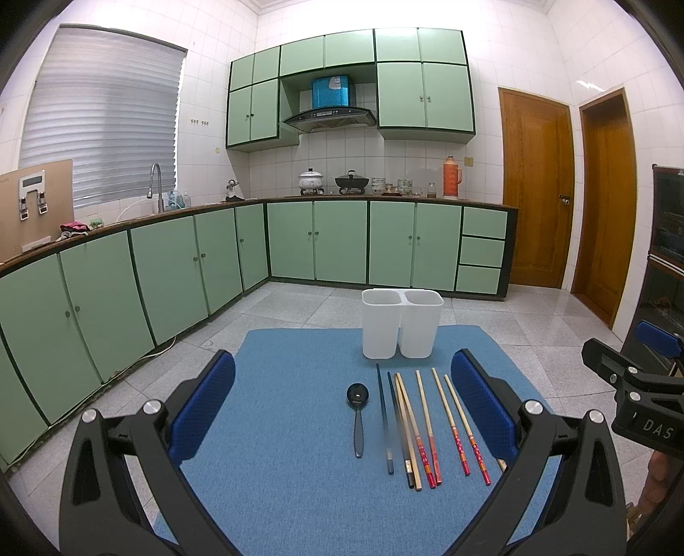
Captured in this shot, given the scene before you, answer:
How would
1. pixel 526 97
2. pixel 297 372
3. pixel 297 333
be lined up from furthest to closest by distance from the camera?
pixel 526 97 > pixel 297 333 > pixel 297 372

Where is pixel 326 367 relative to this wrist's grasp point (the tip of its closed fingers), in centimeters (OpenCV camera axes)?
(-3.2, 12.9, 34.6)

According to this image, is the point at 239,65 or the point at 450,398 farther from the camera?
the point at 239,65

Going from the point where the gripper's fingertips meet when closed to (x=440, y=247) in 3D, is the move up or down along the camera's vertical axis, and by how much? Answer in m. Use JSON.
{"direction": "up", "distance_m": 0.293}

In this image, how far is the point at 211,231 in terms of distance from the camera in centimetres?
160.8

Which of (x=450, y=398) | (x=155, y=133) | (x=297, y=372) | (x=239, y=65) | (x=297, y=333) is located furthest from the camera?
(x=239, y=65)

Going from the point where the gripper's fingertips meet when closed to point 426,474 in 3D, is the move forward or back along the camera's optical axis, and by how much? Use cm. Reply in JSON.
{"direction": "forward", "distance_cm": 11.8}

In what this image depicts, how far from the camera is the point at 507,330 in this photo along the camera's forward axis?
150.1 cm

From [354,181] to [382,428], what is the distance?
212.9 centimetres

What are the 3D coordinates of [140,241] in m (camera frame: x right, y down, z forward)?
(-1.073, -0.205, 1.075)

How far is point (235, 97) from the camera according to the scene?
6.706 ft

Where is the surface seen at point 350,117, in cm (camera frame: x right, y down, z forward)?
(6.0, -140.5, 196.0)

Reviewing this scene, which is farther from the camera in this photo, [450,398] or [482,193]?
[482,193]

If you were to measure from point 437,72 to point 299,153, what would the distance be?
163.1cm

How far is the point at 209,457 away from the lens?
0.862ft

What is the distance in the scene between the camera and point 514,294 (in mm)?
2076

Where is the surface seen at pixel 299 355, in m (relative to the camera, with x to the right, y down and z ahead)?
(-0.088, 0.151, 0.511)

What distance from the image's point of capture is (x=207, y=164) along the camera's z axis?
6.792 feet

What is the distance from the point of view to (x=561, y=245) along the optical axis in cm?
206.2

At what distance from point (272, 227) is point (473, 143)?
2063 mm

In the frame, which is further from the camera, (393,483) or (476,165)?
(476,165)

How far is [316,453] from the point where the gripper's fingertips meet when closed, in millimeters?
253

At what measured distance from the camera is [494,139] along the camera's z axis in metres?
1.96

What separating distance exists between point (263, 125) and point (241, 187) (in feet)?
2.62

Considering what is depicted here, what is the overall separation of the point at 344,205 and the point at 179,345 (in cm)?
158.2

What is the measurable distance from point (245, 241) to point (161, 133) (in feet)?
3.96

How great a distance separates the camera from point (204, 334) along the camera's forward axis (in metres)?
1.50
